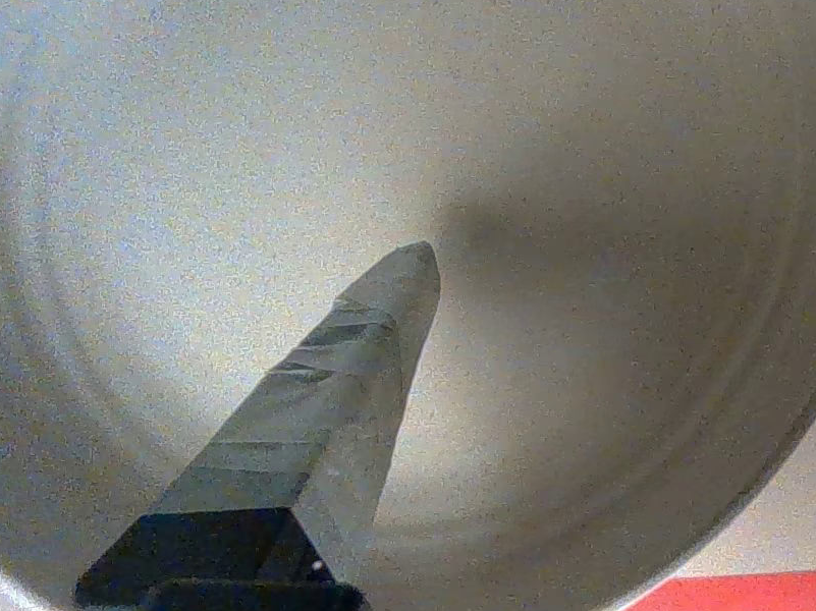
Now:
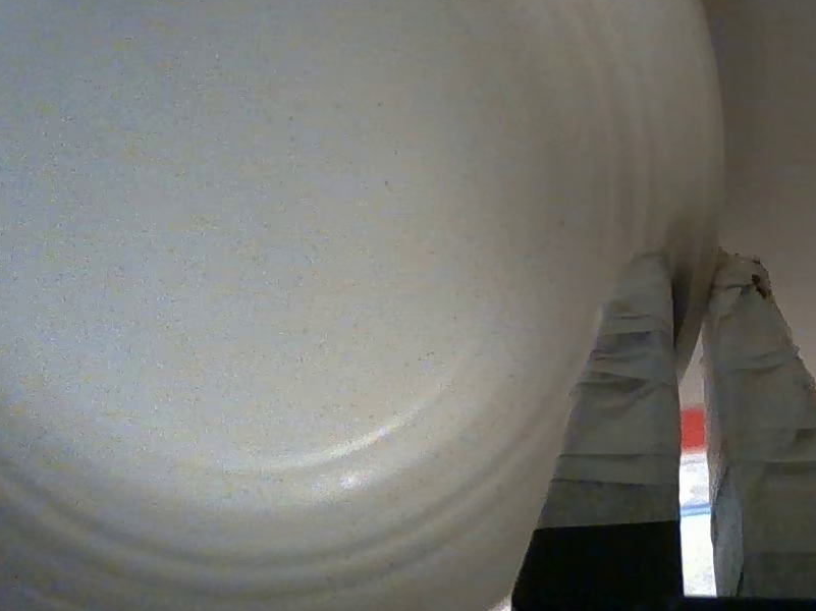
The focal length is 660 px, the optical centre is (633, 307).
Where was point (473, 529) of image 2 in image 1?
out of view
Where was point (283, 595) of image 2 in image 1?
out of view
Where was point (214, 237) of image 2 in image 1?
hidden
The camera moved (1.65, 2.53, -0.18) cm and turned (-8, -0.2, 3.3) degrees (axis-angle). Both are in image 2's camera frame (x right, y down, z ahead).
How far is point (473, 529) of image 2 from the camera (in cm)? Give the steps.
Same point in image 1: out of view, so can't triangulate
Depth by eye ≈ 17.2 cm
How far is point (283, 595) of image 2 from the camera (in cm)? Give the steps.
Same point in image 1: out of view, so can't triangulate
Depth by eye ≈ 17.4 cm
